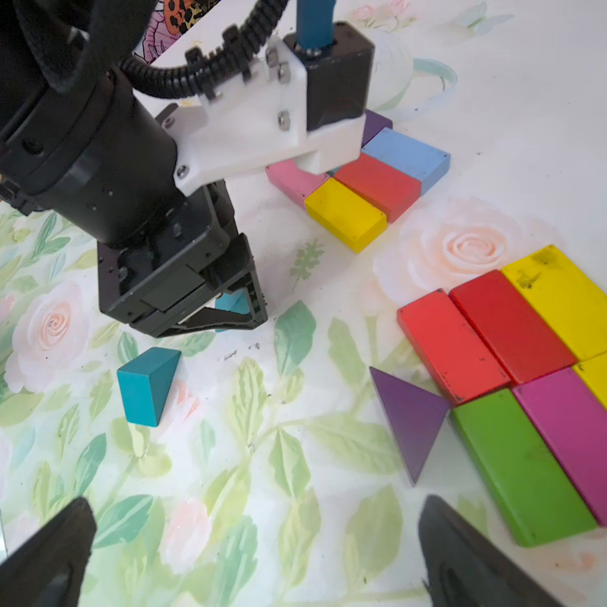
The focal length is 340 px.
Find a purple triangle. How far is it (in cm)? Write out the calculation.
Pixel: (417, 409)
Edges: (391, 427), (448, 405)
Size in pixels = √((448 − 391)² + (427 − 405)²) = 61 px
Actual size ≈ 2.9 cm
Depth = focal length × actual size ÷ size in pixels = 340 × 2.9 ÷ 61 = 16.2 cm
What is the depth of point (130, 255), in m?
0.160
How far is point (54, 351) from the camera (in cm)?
32.5
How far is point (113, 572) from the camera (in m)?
0.219
